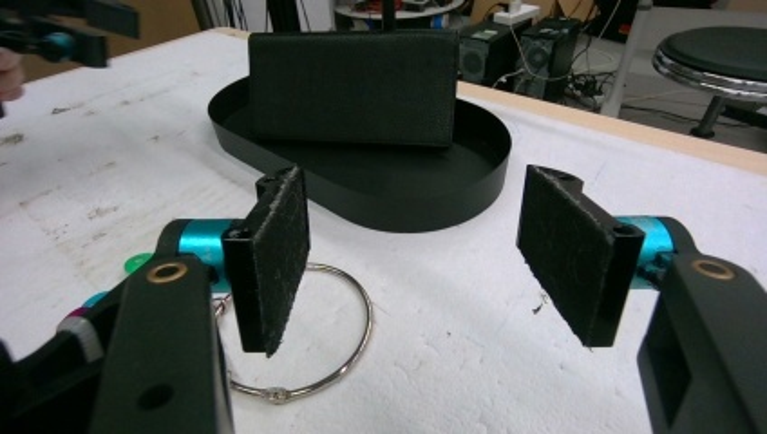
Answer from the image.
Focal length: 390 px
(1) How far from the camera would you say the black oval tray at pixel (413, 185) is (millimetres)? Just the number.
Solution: 305
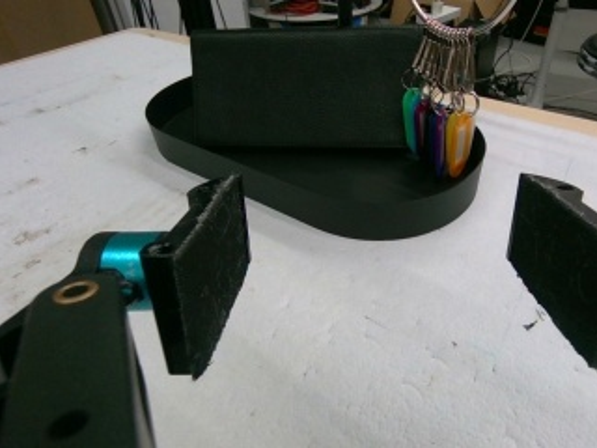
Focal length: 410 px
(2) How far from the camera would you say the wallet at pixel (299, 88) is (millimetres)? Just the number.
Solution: 322
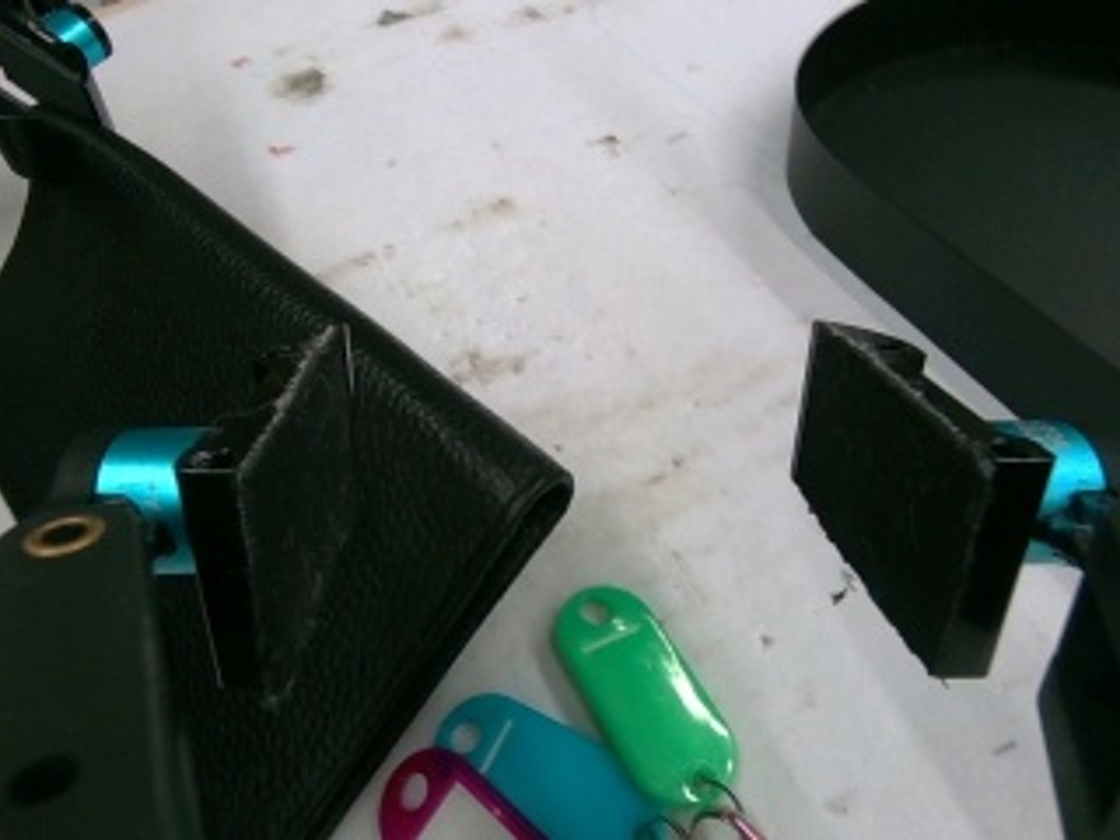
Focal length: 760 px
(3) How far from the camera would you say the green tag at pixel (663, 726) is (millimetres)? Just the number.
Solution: 145
